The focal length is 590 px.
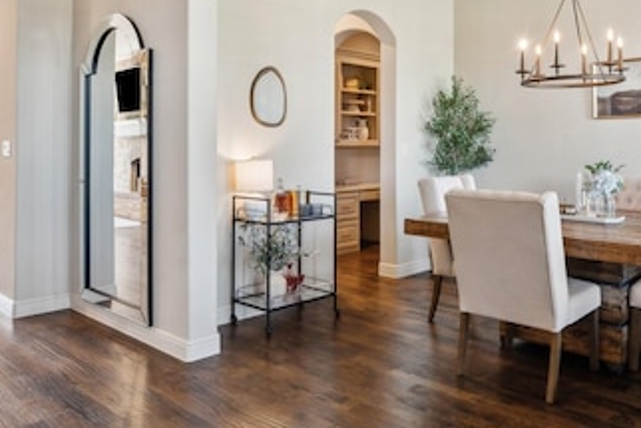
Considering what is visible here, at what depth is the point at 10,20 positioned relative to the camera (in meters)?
4.23

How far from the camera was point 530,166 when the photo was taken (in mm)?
5475

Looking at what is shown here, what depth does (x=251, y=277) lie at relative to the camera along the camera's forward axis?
14.3 ft

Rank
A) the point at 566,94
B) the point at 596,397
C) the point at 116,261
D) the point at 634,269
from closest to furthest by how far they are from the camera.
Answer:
the point at 596,397, the point at 634,269, the point at 116,261, the point at 566,94

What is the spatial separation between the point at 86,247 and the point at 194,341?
56.5 inches

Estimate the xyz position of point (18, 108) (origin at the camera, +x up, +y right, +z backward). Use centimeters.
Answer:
(77, -217, -422)

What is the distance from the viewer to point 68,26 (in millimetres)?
4369

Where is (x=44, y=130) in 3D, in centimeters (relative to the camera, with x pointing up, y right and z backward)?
(64, -204, -436)

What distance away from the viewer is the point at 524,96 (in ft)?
17.8

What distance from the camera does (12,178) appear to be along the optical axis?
14.1 feet

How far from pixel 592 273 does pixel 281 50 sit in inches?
104

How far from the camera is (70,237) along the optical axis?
4544 mm

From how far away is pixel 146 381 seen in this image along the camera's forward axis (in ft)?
10.5

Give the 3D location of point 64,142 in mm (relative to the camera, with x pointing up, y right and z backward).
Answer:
(560, -1939, -4465)

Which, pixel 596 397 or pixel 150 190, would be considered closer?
pixel 596 397

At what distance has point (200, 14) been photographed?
3306 mm

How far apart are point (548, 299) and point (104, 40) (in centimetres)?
330

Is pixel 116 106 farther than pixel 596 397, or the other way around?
pixel 116 106

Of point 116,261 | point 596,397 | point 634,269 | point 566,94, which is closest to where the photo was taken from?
point 596,397

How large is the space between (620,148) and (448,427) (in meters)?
3.31

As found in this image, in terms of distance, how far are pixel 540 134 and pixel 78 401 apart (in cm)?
432

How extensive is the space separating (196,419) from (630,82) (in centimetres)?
422

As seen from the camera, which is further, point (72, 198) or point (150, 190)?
point (72, 198)
